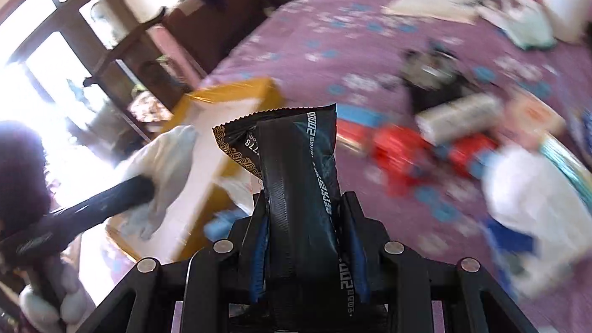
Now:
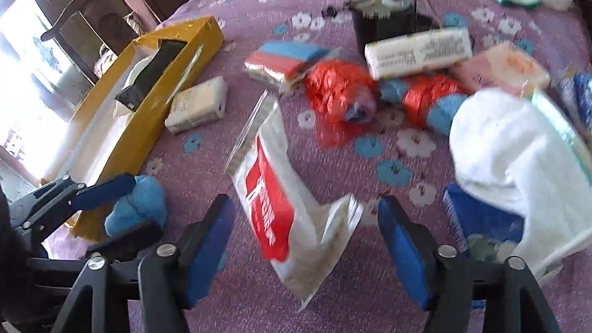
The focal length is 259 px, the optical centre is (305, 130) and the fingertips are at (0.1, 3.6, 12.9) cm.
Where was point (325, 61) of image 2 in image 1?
[387, 127]
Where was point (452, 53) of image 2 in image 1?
[487, 117]
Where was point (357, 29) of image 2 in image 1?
[408, 93]
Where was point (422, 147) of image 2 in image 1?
[466, 191]
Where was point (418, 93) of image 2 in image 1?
[462, 151]
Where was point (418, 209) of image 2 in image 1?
[466, 238]
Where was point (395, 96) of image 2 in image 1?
[444, 153]
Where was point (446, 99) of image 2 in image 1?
[482, 153]
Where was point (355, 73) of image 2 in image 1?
[414, 138]
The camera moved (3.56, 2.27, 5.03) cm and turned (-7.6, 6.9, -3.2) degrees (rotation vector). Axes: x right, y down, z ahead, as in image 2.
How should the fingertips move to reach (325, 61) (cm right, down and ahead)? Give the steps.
Same point in image 1: (387, 127)
Lens distortion: small
Corrected for the turn = (387, 127) rotated by (7.6, -6.9, 3.2) degrees = (355, 97)
Shift in y = 97 - 61 = 36 px
Pixels from centre = 97 - 130 = -33 px
Depth = (focal length · move down - pixels from centre · move ahead) / shift = (259 · 2.27 - (-33) · 5.03) / 36 = (587.93 - (-165.99)) / 36 = 753.92 / 36 = 20.9 cm
Right of the camera ≈ 1.7 cm
Down from the camera ≈ -5.7 cm
From the fingertips = (right, down, depth) - fingertips = (1.7, -5.7, 20.9) - (0.1, 3.6, 12.9) = (1.6, -9.3, 8.0) cm
Would the fingertips close on that exact spot? no
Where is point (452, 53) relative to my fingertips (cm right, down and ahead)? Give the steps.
Same point in image 1: (487, 117)
Lens distortion: too large to triangulate
Depth by eye ≈ 14.6 cm
Right of the camera ≈ 9.8 cm
Down from the camera ≈ -5.1 cm
From the fingertips = (right, down, depth) - fingertips = (9.8, -5.1, 14.6) - (0.1, 3.6, 12.9) = (9.7, -8.7, 1.7) cm
Would the fingertips close on that exact spot? no
